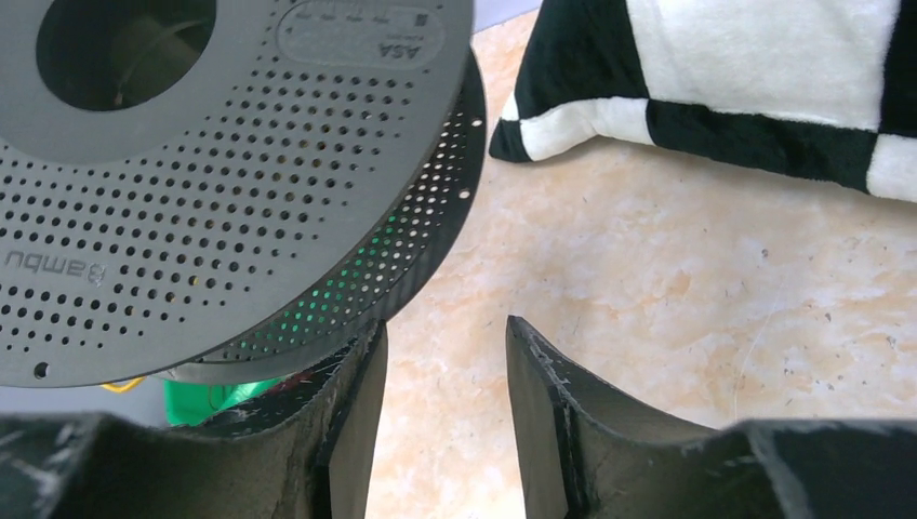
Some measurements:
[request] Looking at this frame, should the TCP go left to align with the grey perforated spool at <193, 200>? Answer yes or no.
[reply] yes
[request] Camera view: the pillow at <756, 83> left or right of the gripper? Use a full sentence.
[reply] Relative to the gripper, the pillow at <756, 83> is on the right.
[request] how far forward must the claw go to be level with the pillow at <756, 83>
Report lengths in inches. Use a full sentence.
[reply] Counting only the direction the gripper points, the pillow at <756, 83> is ahead of the jaw tips by 6.9 inches.
